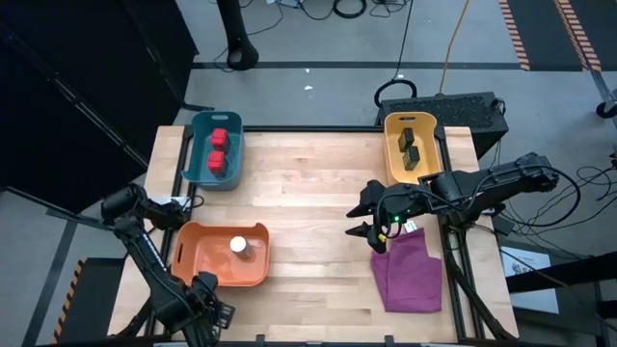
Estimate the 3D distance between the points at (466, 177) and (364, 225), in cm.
23.3
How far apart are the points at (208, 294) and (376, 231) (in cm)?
44.1
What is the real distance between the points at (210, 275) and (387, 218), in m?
0.468
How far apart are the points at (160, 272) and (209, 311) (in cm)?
22.1
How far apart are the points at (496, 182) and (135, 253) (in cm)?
74.1
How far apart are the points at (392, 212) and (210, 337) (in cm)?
47.4
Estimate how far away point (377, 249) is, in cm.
66.4
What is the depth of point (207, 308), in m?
0.768
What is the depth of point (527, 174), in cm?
62.8
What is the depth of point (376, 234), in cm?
65.9
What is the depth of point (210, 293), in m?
0.765
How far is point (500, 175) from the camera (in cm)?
63.1
